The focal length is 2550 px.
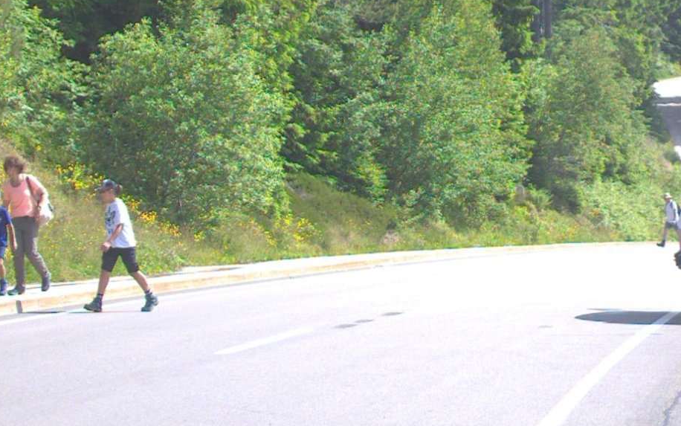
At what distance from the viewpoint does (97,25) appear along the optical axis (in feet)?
181

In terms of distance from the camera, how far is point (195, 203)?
5025 centimetres

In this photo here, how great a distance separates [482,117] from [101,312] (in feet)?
137

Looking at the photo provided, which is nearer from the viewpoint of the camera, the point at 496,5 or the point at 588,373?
the point at 588,373

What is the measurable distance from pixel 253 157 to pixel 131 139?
6938mm

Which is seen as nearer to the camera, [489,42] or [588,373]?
[588,373]

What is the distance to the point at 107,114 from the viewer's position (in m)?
49.4

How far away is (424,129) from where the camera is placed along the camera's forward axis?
68.6 metres

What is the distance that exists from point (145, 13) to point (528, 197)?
21823 millimetres

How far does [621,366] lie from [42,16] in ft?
95.8

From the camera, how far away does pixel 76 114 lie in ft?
170

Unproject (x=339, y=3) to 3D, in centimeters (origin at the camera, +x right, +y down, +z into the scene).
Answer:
(-3, -486, 5940)

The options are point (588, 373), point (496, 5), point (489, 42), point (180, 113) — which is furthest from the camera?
point (496, 5)

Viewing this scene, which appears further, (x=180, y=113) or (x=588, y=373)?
(x=180, y=113)

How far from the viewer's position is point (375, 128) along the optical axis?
6657 centimetres

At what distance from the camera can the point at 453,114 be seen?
229 feet

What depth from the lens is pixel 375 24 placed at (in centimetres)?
6670

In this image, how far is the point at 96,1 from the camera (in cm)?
5479

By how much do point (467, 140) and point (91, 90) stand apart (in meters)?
22.1

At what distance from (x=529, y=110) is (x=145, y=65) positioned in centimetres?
2620

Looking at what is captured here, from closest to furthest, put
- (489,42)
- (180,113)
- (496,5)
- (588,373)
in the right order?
1. (588,373)
2. (180,113)
3. (489,42)
4. (496,5)

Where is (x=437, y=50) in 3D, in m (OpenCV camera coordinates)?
(2.63, -4.38, 68.84)

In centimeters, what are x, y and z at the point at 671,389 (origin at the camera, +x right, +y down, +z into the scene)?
(251, 133, 1922)
